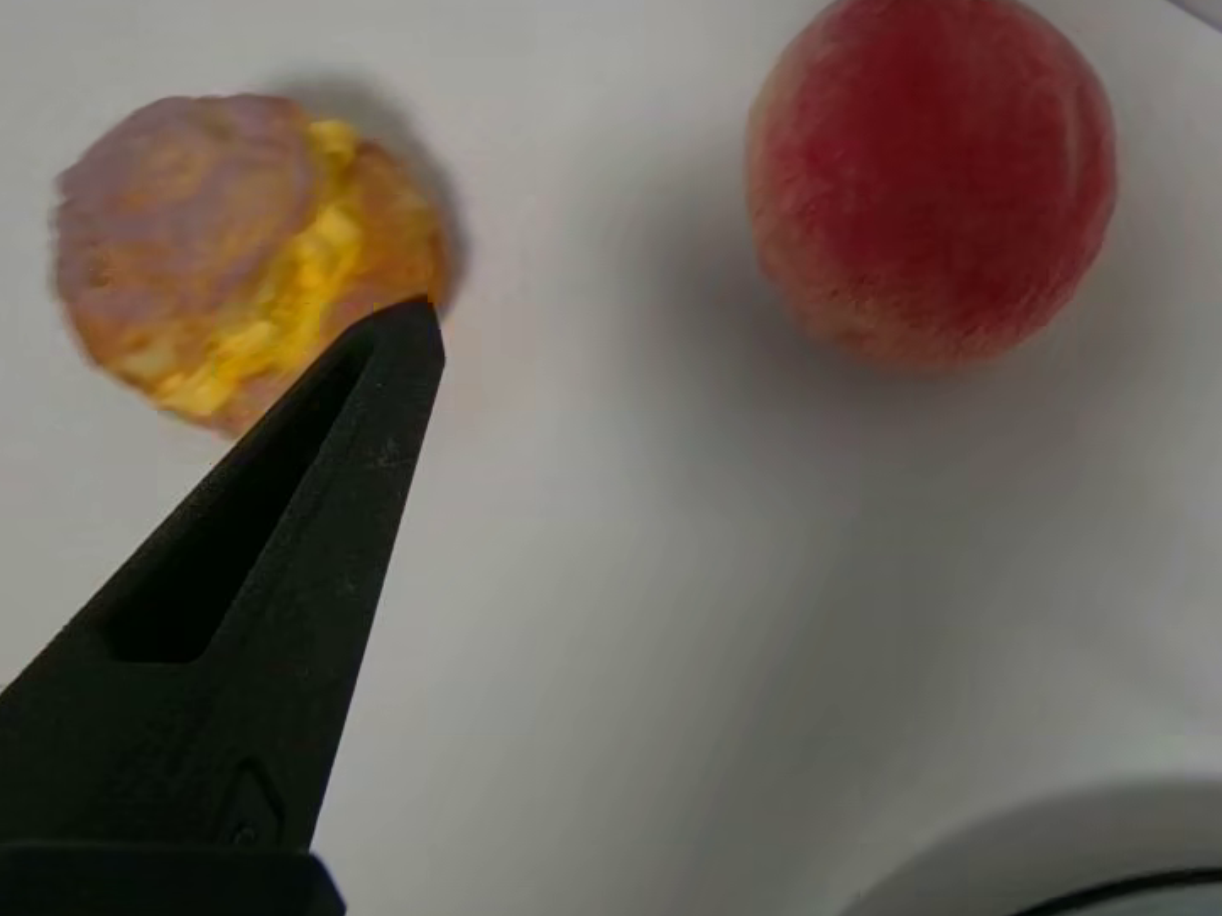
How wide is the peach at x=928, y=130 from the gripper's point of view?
6.9 centimeters.
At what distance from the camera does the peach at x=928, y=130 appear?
18.7 centimeters.
